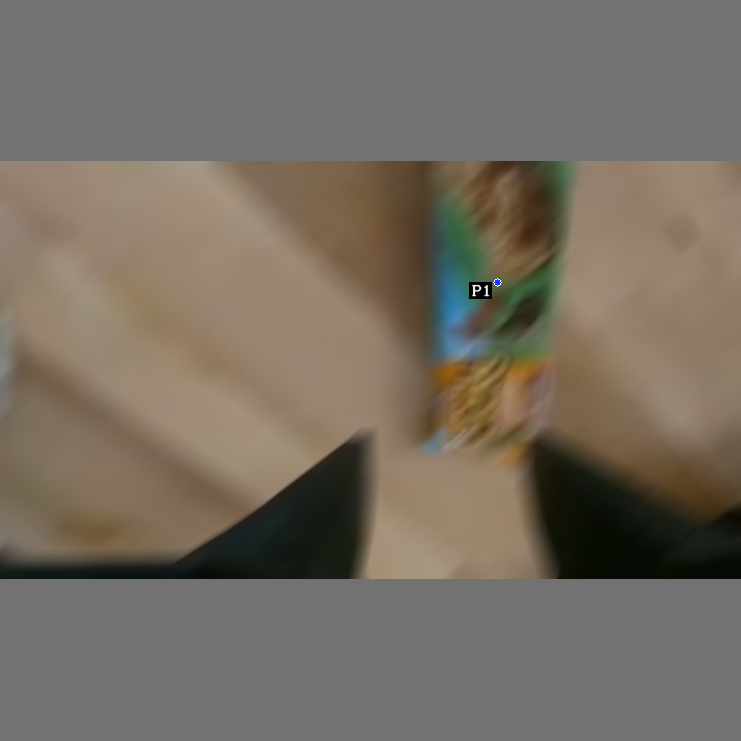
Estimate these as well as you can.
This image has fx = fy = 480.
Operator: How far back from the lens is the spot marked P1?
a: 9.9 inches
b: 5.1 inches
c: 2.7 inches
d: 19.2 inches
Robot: b
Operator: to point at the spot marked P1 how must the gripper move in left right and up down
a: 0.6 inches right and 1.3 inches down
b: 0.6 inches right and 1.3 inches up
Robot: b
